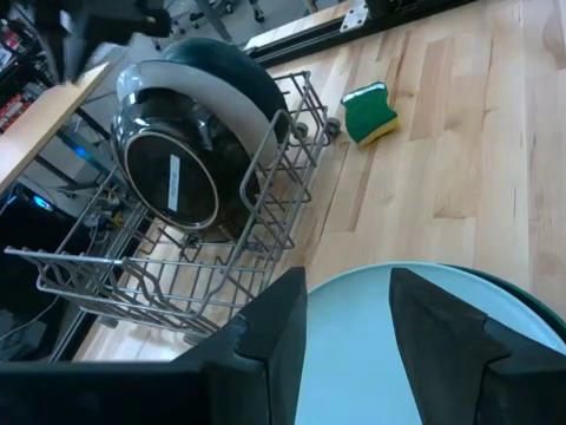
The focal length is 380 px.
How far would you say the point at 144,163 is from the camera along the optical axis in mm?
476

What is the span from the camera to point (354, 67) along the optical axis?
0.65m

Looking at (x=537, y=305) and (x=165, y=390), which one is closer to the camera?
(x=165, y=390)

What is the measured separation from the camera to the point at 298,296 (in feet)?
0.28

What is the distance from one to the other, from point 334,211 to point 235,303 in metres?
0.16

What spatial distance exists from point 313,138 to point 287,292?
1.645 ft

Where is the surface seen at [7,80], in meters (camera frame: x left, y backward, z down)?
(1.771, -2.611, -0.849)

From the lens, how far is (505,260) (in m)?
0.33

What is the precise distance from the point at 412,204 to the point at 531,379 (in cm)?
38.7

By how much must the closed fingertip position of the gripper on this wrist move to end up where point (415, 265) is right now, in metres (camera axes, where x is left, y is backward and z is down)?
(-0.096, -0.213, 0.025)

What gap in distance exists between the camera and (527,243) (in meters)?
0.32

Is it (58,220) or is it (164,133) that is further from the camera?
(58,220)

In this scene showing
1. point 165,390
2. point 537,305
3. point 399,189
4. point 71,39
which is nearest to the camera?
point 165,390

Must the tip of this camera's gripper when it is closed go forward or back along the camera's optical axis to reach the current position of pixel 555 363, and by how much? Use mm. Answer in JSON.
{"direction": "back", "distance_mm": 54}

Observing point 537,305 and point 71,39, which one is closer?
point 537,305

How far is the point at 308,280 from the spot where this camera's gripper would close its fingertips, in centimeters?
32.5

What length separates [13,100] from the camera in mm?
2658

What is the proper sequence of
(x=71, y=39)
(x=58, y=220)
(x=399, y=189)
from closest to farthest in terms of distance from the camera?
(x=71, y=39) < (x=399, y=189) < (x=58, y=220)

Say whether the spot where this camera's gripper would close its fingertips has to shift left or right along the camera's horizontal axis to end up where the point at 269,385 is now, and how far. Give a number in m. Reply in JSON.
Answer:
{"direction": "left", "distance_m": 0.021}

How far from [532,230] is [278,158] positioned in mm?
263

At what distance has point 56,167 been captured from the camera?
10.108 feet

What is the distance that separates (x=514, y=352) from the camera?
0.190ft

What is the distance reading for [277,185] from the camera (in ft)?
1.79

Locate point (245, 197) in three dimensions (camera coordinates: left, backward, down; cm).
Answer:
(3.5, -37.8, -1.4)

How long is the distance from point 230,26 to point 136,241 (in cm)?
347.1

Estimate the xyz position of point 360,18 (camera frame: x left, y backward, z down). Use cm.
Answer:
(-14.4, -69.9, -36.0)

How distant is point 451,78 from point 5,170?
1.94m
